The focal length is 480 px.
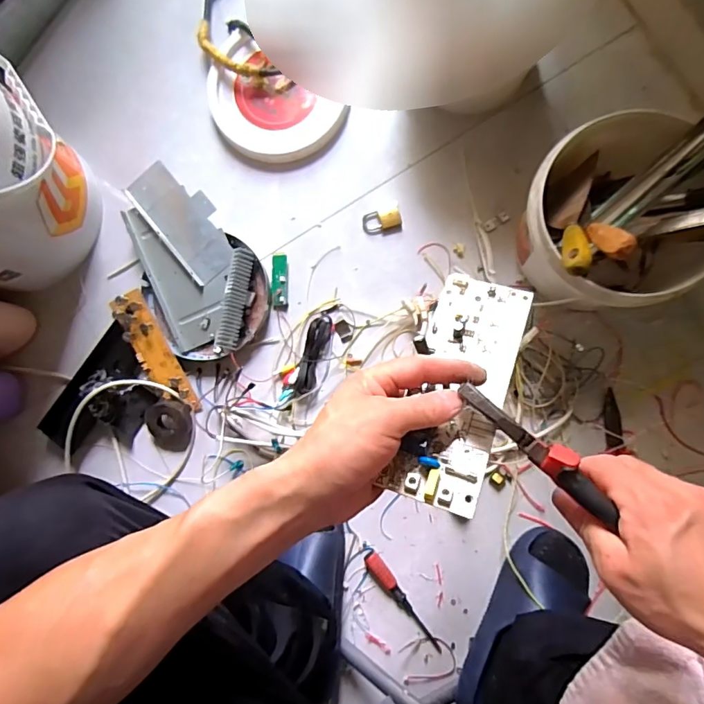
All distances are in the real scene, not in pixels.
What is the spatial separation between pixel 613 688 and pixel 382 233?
0.619 metres

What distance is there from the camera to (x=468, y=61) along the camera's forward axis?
2.426ft

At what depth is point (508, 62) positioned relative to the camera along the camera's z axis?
0.734m

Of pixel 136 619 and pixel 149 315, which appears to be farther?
pixel 149 315

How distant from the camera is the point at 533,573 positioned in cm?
64.3

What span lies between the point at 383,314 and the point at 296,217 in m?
0.209

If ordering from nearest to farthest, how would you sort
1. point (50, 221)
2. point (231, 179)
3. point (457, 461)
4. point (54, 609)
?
1. point (54, 609)
2. point (457, 461)
3. point (50, 221)
4. point (231, 179)

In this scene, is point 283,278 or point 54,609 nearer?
point 54,609

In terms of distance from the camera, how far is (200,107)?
80.8 centimetres

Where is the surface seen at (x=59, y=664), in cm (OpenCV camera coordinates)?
(-15.6, 16.6, 24.7)

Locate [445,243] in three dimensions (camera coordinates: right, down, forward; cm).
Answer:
(14.3, -16.6, 74.4)

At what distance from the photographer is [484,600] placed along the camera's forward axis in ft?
2.265

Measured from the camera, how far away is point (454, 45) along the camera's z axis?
2.401 feet

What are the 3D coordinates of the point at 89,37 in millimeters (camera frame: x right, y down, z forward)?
(-446, -533, 817)

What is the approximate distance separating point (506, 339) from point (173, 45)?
2.665ft

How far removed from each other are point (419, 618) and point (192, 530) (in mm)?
540

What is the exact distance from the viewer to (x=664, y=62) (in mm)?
752

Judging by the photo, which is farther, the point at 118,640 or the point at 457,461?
the point at 457,461

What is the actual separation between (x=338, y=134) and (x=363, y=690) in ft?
2.802

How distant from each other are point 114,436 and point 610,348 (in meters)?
0.760

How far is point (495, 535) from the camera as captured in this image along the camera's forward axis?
2.281 ft

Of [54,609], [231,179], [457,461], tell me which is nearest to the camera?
[54,609]

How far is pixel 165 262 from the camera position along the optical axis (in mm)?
745
